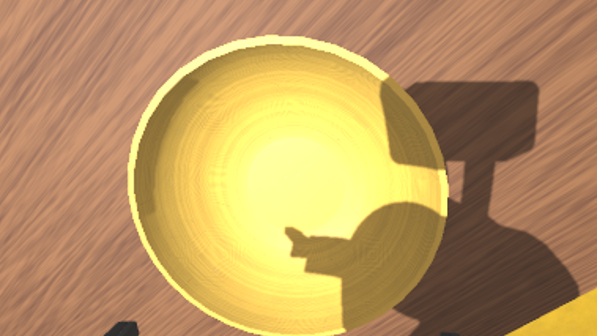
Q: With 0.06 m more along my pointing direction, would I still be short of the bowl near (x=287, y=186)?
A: Yes
